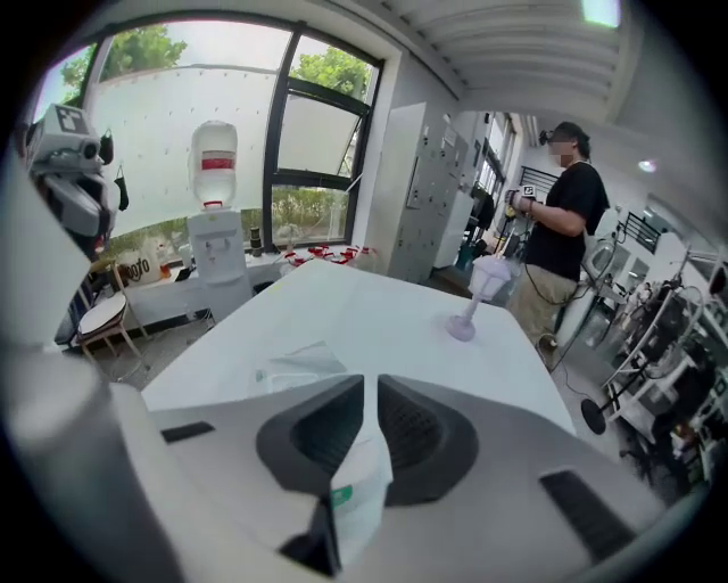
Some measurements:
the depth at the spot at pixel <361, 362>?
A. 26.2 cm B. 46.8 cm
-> A. 26.2 cm
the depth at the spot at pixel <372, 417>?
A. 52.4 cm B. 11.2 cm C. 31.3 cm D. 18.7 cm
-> D. 18.7 cm
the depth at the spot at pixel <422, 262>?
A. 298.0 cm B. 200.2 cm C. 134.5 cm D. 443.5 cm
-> B. 200.2 cm
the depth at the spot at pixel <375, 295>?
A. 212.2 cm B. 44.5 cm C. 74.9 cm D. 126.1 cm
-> B. 44.5 cm
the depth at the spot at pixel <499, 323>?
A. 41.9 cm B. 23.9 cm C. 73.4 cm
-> A. 41.9 cm
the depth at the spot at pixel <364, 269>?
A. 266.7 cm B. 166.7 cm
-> B. 166.7 cm
